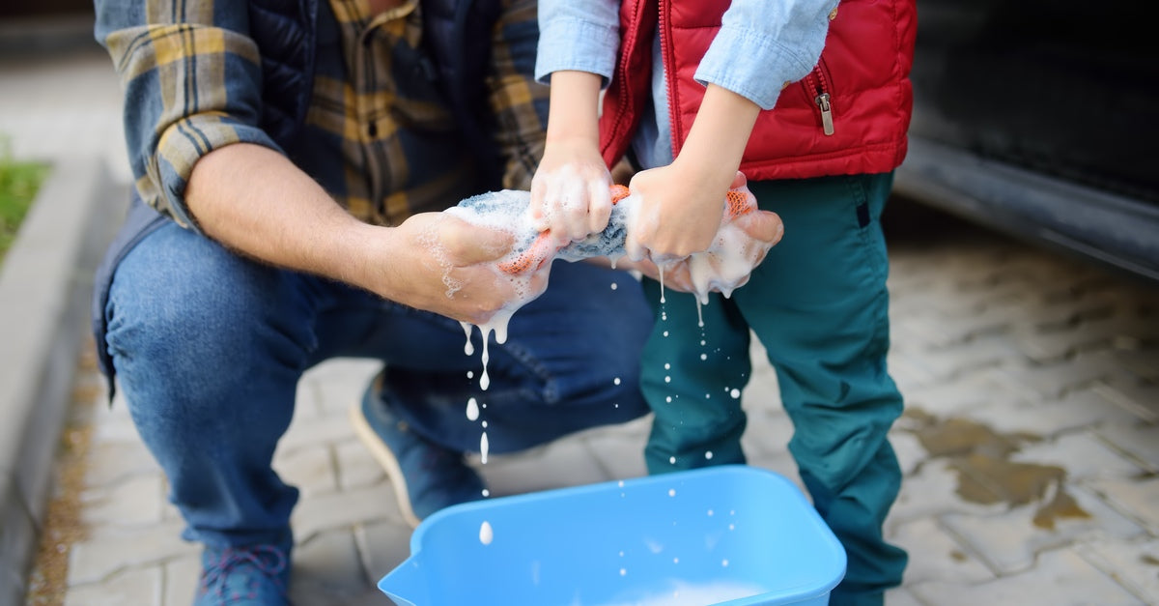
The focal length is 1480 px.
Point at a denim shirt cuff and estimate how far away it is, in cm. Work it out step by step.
Pixel: (749, 65)
Edge pixels: (703, 57), (805, 74)
Size in pixels = √((805 − 703)² + (74 − 57)²) = 103 px
Physical size ≈ 8.3 cm
Distance = focal length × physical size / size in pixels = 1480 × 8.3 / 103 = 119.3 cm
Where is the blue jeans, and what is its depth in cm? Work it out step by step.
Pixel: (285, 325)
Edge pixels: (118, 376), (637, 358)
Size in pixels = √((637 − 118)² + (376 − 358)²) = 519 px
Physical size ≈ 50.9 cm
Distance = focal length × physical size / size in pixels = 1480 × 50.9 / 519 = 145.1 cm
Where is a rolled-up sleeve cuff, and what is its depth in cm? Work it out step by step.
Pixel: (191, 151)
Edge pixels: (157, 201), (234, 120)
Size in pixels = √((234 − 157)² + (201 − 120)²) = 112 px
Physical size ≈ 10.0 cm
Distance = focal length × physical size / size in pixels = 1480 × 10.0 / 112 = 132.1 cm
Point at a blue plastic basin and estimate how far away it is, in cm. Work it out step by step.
Pixel: (628, 546)
Edge pixels: (378, 584), (830, 535)
Size in pixels = √((830 − 378)² + (584 − 535)²) = 455 px
Physical size ≈ 43.4 cm
Distance = focal length × physical size / size in pixels = 1480 × 43.4 / 455 = 141.2 cm
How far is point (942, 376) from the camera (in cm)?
194.3
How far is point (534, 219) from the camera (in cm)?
121.2
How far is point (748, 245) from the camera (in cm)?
126.5
